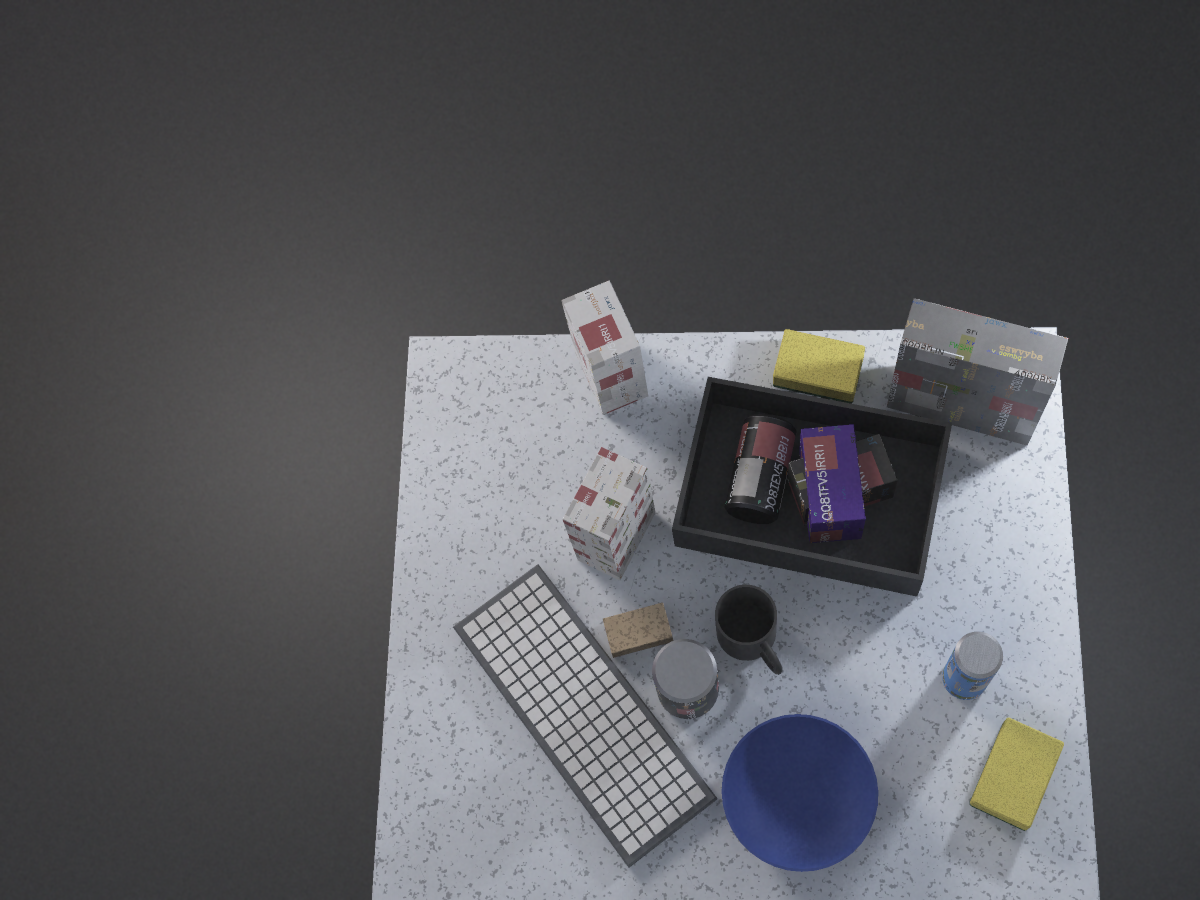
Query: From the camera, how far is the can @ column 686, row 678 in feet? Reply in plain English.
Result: About 6.1 ft.
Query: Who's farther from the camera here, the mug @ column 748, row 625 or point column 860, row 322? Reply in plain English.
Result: point column 860, row 322
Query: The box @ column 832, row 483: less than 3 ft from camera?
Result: no
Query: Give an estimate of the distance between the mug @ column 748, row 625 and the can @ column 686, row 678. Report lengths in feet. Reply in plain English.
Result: About 0.5 ft.
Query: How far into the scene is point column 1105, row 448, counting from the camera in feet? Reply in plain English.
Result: About 9.4 ft.
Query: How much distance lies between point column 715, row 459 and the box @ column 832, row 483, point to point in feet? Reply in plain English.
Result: Just about 0.6 ft.
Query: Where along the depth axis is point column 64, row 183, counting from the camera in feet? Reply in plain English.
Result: It's roughly 10.6 ft from the lens.
